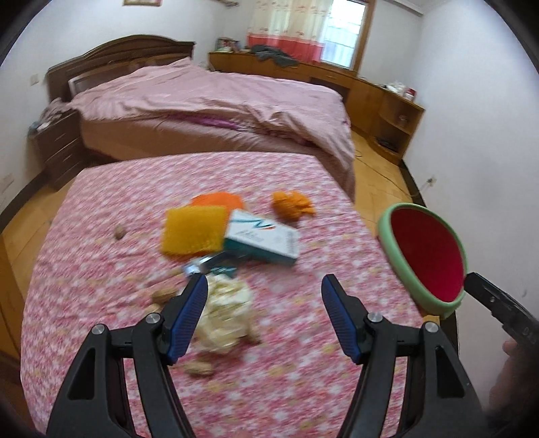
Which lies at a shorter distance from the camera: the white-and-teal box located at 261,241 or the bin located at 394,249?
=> white-and-teal box
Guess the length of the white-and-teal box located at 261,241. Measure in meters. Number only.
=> 0.090
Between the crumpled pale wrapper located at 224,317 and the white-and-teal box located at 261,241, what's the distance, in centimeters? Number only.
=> 10.2
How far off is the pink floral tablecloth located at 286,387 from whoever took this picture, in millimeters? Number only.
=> 150
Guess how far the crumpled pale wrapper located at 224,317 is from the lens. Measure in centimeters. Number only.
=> 15.1
